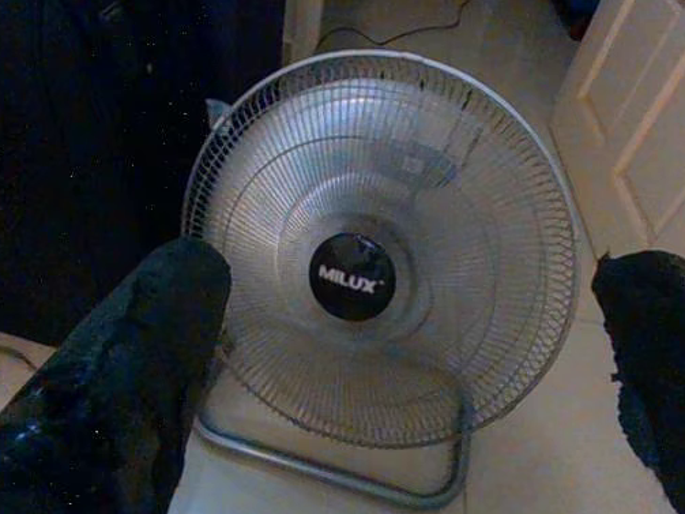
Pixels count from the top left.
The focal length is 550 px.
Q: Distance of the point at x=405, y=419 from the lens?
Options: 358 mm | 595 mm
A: 595 mm
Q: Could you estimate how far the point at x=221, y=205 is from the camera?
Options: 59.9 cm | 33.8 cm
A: 59.9 cm
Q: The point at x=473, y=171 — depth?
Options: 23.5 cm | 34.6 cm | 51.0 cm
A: 51.0 cm
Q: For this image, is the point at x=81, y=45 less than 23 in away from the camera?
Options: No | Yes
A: Yes
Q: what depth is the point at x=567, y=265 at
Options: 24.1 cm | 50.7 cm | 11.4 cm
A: 50.7 cm
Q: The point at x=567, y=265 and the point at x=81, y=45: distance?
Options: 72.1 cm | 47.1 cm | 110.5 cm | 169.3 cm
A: 47.1 cm
